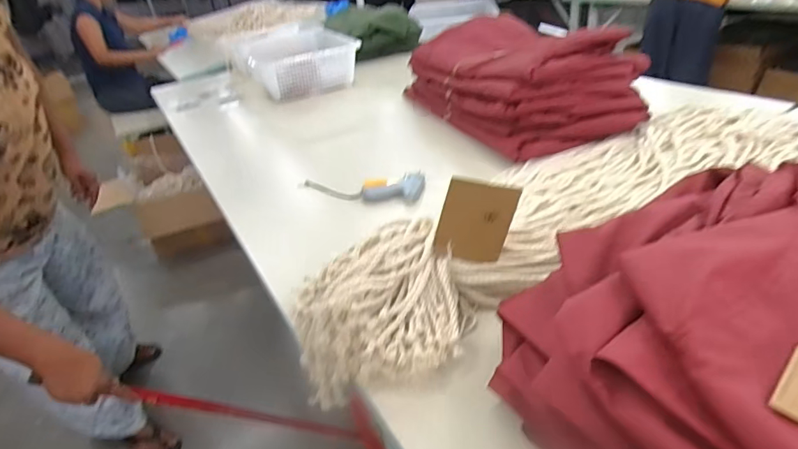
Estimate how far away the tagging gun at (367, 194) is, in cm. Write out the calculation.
Opposite edges: (302, 186), (425, 177)
True size ≈ 24.6 cm
Apparent size = sqrt((425 - 302)^2 + (186 - 177)^2) = 123 px
Focal length ≈ 450 px
Depth = focal length * true size / apparent size = 450 * 24.6 / 123 = 90.0 cm
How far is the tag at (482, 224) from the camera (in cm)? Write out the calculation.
Opposite edges: (486, 182), (465, 260)
True size ≈ 9.9 cm
Apparent size = sqrt((486 - 465)^2 + (260 - 182)^2) = 81 px
Depth = focal length * true size / apparent size = 450 * 9.9 / 81 = 55.0 cm
